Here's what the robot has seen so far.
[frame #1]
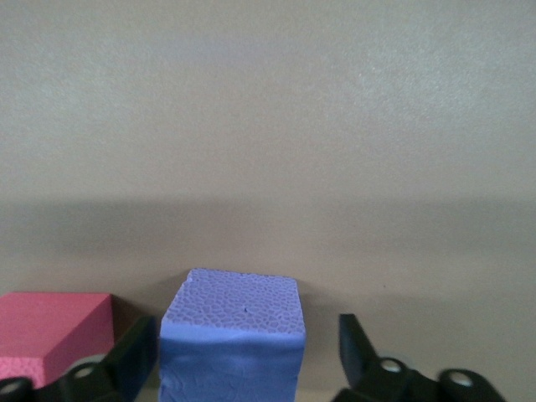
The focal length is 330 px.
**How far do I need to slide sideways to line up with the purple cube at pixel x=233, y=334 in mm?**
left: 4

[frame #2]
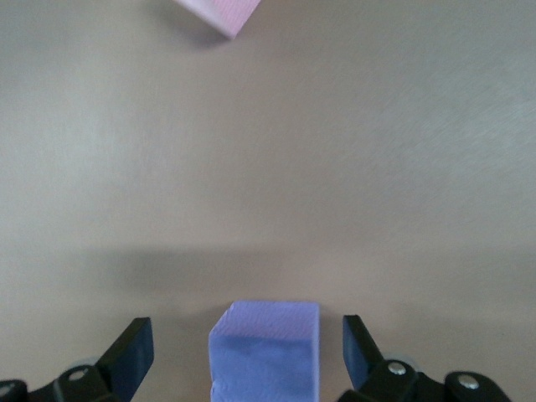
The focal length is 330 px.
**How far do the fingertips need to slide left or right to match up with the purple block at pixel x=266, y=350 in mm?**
right: 9

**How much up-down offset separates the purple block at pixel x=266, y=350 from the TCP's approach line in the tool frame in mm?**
down: 20

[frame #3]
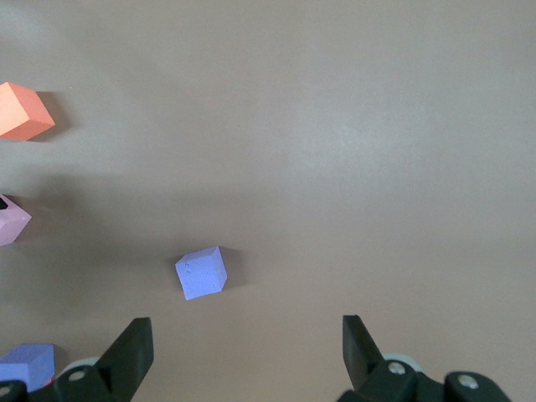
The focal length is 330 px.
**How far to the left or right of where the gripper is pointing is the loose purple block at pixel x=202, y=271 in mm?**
left: 90

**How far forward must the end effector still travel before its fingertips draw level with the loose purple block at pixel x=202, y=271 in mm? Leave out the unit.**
327

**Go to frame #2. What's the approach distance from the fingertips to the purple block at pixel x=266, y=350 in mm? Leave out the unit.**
6

